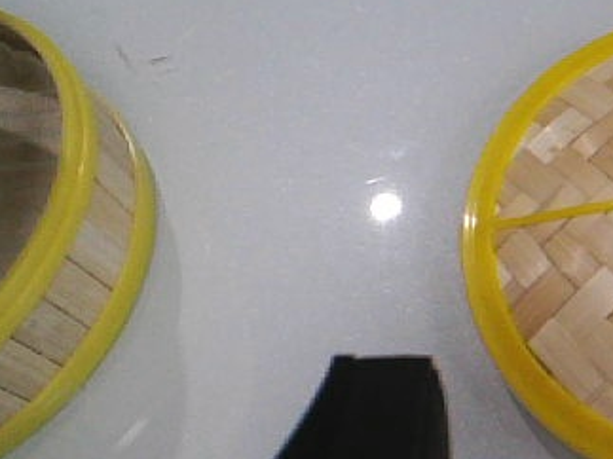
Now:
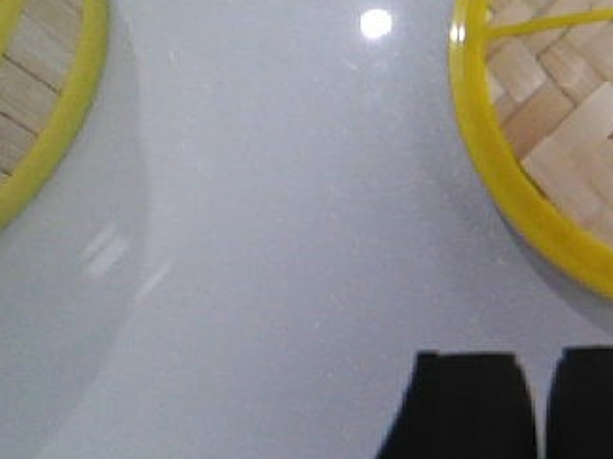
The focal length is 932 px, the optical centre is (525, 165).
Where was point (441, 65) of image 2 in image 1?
[454, 255]
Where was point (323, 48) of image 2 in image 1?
[348, 240]
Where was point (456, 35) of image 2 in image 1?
[468, 226]
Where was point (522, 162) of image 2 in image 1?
[529, 342]
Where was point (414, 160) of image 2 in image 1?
[431, 342]
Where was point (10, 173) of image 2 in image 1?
[63, 365]
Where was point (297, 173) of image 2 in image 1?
[322, 357]
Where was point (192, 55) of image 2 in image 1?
[230, 250]
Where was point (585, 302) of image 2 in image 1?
out of view
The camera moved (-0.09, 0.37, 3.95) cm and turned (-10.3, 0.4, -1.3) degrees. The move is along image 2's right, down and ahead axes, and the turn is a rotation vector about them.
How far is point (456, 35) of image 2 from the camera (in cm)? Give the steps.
Same point in image 1: (468, 226)
Lens distortion: small
Corrected for the turn = (468, 226) rotated by (10.3, -0.4, 1.3) degrees = (462, 57)
Disparity in y = 57 - 35 = 22 px
Pixels from centre = 57 - 165 = -108 px
Depth = (focal length · move down - pixels from centre · move ahead) / disparity = (932 · 0.37 - (-108) · 3.95) / 22 = (344.84 - (-426.6)) / 22 = 771.44 / 22 = 35.1 cm
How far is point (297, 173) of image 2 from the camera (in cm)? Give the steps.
Same point in image 1: (322, 357)
Lens distortion: small
Corrected for the turn = (322, 357) rotated by (10.3, -0.4, 1.3) degrees = (317, 182)
Disparity in x = 317 - 297 = 20 px
Pixels from centre = 317 - 525 = -208 px
Depth = (focal length · move right - pixels from centre · move ahead) / disparity = (932 · (-0.09) - (-208) · 3.95) / 20 = (-83.88 - (-821.6)) / 20 = 737.72 / 20 = 36.9 cm
